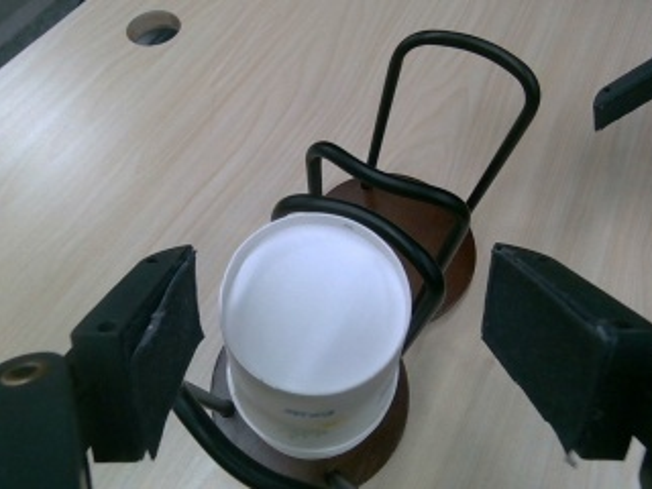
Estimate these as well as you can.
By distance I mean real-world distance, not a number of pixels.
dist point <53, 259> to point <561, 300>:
300 mm.
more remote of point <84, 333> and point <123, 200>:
Point <123, 200>.
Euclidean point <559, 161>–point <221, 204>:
245 mm.
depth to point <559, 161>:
329 mm.
